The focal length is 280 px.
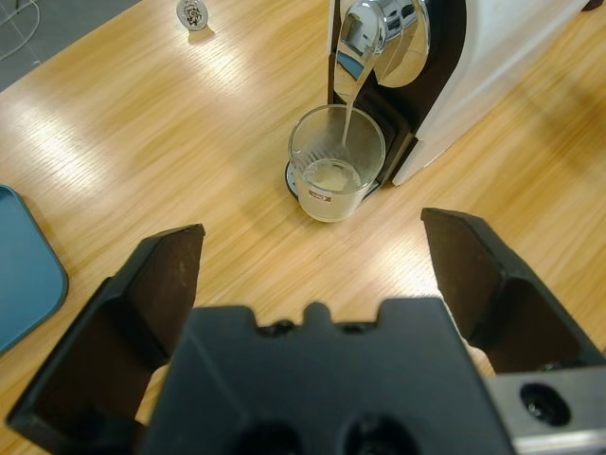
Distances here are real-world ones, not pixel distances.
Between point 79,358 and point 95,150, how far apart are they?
35.0 centimetres

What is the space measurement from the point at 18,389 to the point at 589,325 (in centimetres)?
58.5

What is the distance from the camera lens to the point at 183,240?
0.340ft

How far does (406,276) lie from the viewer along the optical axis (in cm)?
29.8

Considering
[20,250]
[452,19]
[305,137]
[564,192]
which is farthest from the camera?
[564,192]

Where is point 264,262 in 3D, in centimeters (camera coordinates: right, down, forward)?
(-4.7, 1.7, 29.7)

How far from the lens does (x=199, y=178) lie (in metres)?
0.315

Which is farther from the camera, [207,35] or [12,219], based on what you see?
[207,35]

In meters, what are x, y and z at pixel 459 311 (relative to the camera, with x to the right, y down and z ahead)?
(0.050, 0.022, 0.093)

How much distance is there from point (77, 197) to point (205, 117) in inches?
6.62

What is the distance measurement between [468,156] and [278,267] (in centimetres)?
25.5

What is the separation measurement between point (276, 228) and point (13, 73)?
1771 mm

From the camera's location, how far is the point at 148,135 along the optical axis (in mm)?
325

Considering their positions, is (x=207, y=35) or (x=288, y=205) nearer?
(x=288, y=205)

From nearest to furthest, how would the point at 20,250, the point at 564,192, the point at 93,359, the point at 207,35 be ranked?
the point at 93,359
the point at 20,250
the point at 564,192
the point at 207,35

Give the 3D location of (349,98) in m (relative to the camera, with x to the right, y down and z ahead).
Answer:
(0.026, -0.094, 0.179)

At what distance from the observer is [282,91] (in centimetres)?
34.2

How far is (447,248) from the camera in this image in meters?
0.101

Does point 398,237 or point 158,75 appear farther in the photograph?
point 158,75

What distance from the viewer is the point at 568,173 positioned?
326mm

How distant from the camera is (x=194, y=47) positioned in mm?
352

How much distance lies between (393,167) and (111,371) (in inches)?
10.17

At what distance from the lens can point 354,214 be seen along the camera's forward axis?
31.1 cm
